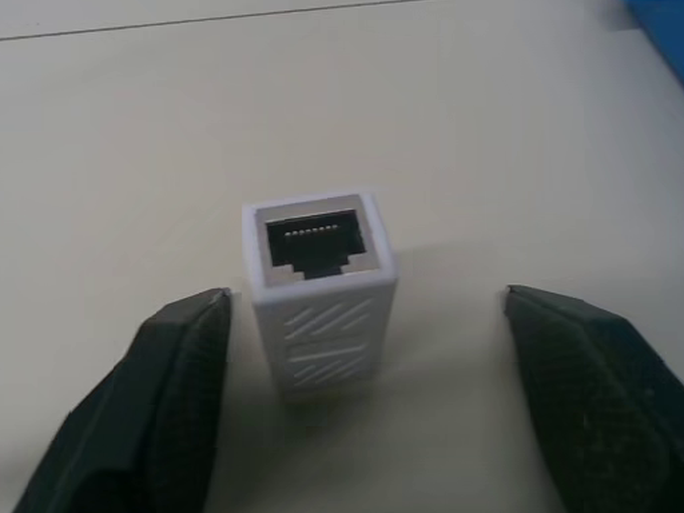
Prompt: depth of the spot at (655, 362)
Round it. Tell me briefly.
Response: The camera is 3 inches from the spot at (655, 362).

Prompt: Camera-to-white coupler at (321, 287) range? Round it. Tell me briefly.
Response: Depth: 3 inches.

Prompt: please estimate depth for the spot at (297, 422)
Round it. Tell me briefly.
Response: Close to 4 inches.

